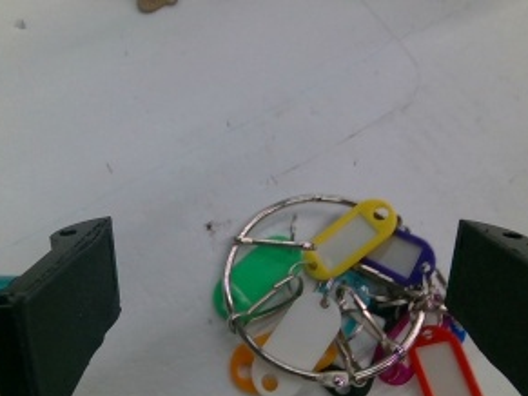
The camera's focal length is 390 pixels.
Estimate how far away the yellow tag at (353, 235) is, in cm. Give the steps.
True span ≈ 4.8 cm
Opposite edges: (307, 271), (390, 207)
Span in pixels = √((390 - 307)² + (271 - 207)²) = 105 px
Depth = focal length · true span / span in pixels = 390 · 4.8 / 105 = 17.8 cm
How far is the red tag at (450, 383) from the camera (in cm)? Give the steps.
True span ≈ 2.2 cm
Opposite edges: (423, 395), (473, 374)
Span in pixels = √((473 - 423)² + (395 - 374)²) = 54 px
Depth = focal length · true span / span in pixels = 390 · 2.2 / 54 = 15.9 cm
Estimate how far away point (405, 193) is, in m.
0.21
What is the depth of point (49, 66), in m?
0.21
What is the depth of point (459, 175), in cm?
21.7
